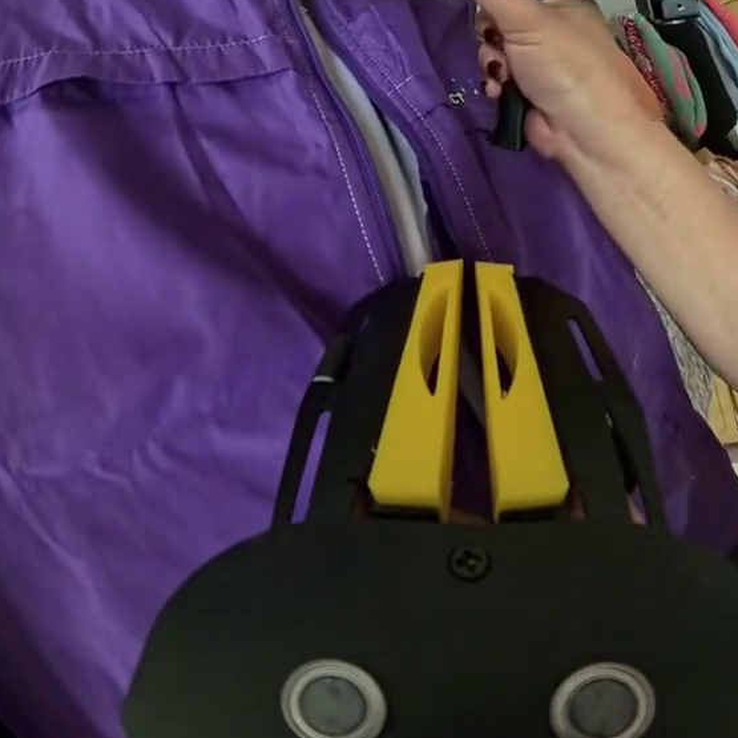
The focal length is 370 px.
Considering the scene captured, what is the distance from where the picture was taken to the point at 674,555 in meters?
0.044

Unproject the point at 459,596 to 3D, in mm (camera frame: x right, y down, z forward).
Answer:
(11, 34, 50)

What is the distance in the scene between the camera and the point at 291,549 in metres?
0.061

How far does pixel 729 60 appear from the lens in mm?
454

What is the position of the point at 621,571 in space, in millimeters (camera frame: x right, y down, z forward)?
(35, 34, 45)

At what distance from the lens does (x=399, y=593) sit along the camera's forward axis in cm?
5.3

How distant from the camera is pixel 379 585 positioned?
54 mm

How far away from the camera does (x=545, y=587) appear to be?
4.8 centimetres

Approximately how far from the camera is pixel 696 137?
0.641 meters

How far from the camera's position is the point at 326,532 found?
6.2 cm

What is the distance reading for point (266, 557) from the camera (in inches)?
2.40
